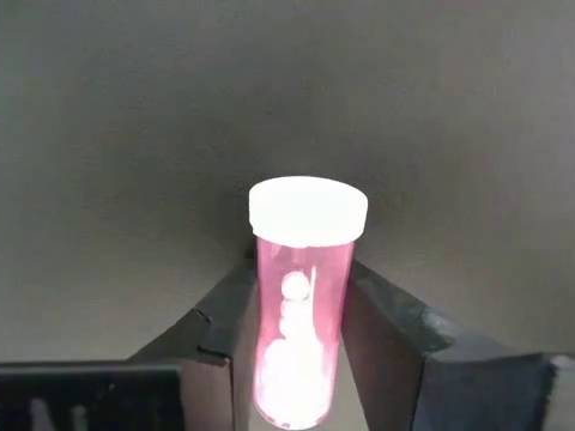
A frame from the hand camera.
(1) Depth of the spot at pixel (406, 375) from the viewer? Answer in cm.
Solution: 6.5
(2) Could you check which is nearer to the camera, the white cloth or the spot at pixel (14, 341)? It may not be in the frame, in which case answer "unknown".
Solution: unknown
(3) What depth does the camera see the spot at pixel (11, 178) at? Answer in cm.
Solution: 10.2
(4) Does the photo show a pink bottle?
Solution: Yes
